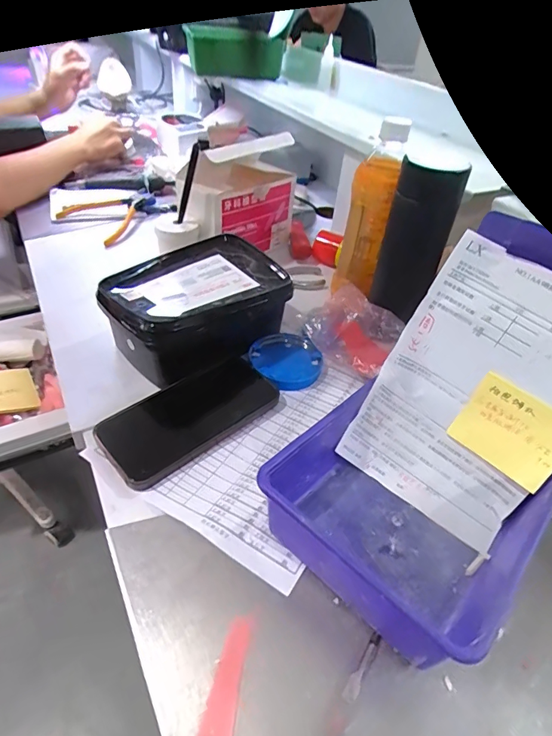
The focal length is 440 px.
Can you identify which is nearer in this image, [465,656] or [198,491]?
[465,656]

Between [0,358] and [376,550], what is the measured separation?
2.057ft

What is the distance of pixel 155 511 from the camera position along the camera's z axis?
33.6cm

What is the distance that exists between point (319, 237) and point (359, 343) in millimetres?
234

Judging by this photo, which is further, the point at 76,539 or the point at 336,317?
the point at 76,539

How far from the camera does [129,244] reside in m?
0.665

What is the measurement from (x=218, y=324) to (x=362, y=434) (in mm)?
174

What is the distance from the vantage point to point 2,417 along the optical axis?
58.7cm

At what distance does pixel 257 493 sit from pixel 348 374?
0.612 feet

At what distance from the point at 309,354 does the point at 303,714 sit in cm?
31.9

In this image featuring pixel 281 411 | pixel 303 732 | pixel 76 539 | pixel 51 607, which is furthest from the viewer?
pixel 76 539

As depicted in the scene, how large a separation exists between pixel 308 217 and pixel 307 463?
0.606 meters

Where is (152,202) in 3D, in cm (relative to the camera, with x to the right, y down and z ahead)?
(-21.2, -28.3, 74.7)

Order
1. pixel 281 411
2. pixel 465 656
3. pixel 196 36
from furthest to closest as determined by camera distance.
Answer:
1. pixel 196 36
2. pixel 281 411
3. pixel 465 656

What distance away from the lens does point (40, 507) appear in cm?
115.6

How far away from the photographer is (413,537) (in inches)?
12.98

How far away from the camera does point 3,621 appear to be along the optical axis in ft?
3.373

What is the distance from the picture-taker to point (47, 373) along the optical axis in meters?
0.667

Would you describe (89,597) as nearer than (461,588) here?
No

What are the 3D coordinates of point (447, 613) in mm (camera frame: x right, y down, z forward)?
(114, 163, 290)

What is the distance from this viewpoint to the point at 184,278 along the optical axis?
453 millimetres

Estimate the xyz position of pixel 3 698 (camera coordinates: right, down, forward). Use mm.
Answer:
(-568, 690, 909)

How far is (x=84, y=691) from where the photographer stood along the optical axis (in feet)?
3.099
